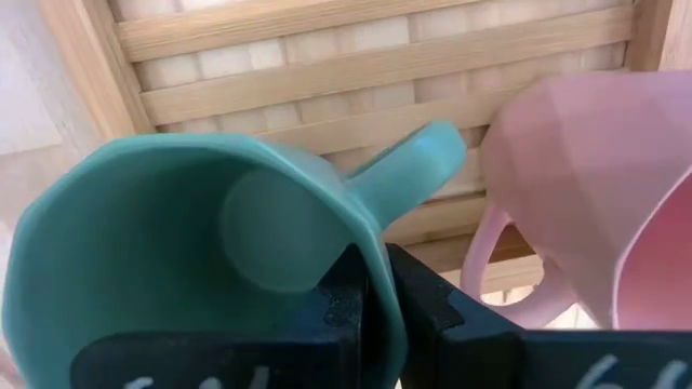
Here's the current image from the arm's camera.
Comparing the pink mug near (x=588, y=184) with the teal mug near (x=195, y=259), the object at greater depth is the teal mug.
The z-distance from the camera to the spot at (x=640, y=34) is 15.1 centimeters.
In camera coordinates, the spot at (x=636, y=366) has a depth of 3.6 centimeters.
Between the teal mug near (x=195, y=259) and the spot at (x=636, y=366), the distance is 13.0 centimeters.
